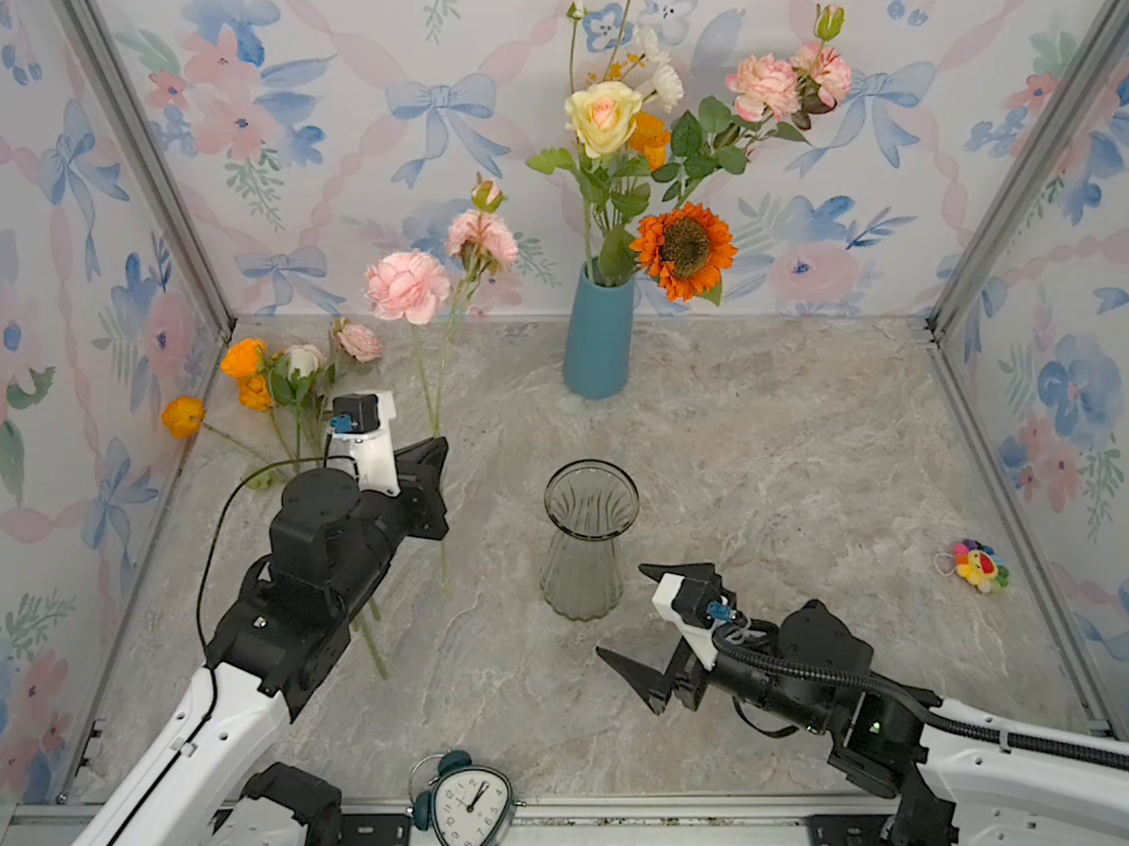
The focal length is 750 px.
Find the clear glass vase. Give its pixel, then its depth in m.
(582, 562), 0.909 m
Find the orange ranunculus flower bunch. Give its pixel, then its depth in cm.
(244, 362), 111.6 cm
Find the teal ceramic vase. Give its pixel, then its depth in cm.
(598, 337), 109.0 cm
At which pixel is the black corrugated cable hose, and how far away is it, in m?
(900, 692), 0.520 m
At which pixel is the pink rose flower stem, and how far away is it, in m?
(370, 347), 1.147 m
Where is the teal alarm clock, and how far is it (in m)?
(467, 806), 0.752 m
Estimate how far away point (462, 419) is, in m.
1.11
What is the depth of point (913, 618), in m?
0.92
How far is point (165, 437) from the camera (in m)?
1.11
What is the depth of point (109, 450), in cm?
95.2
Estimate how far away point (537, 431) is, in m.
1.10
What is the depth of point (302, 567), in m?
0.54
